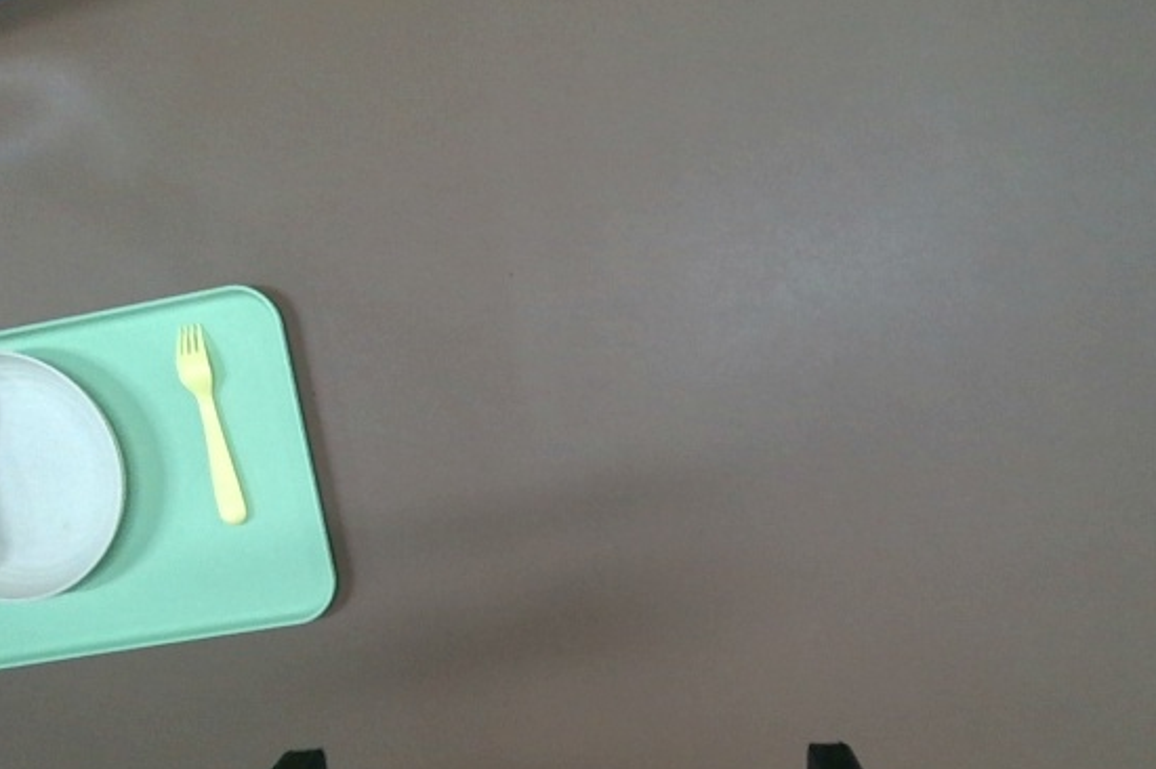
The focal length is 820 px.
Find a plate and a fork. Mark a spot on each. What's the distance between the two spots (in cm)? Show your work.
Plate: pixel (40, 490), depth ≈ 64.8 cm
Fork: pixel (211, 427), depth ≈ 63.3 cm
Difference across the image ≈ 15.5 cm
Depth difference = 64.8 - 63.3 = 1.5 cm
Distance = √(difference across the image² + depth difference²) = √(15.5² + 1.5²) = 15.6 cm
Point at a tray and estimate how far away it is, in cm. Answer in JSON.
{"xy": [263, 587], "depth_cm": 64.5}
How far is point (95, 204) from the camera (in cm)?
62.3
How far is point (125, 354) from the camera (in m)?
0.633
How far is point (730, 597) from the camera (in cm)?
61.6
